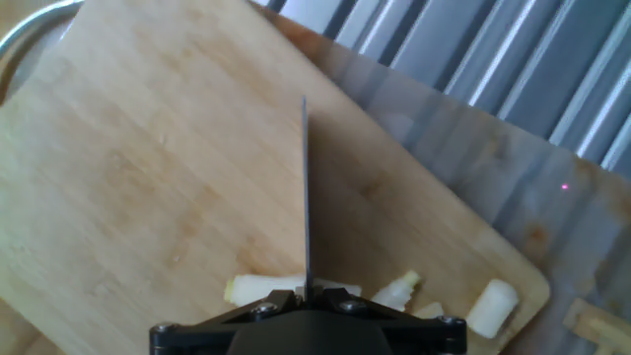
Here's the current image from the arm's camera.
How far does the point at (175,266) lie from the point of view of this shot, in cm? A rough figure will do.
28 cm
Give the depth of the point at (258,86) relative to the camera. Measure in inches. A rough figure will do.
11 in
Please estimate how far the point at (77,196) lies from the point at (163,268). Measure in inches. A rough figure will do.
3 in
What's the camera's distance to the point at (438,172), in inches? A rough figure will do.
12 in
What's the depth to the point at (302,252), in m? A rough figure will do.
0.28 m
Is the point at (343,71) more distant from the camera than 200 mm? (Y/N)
Y
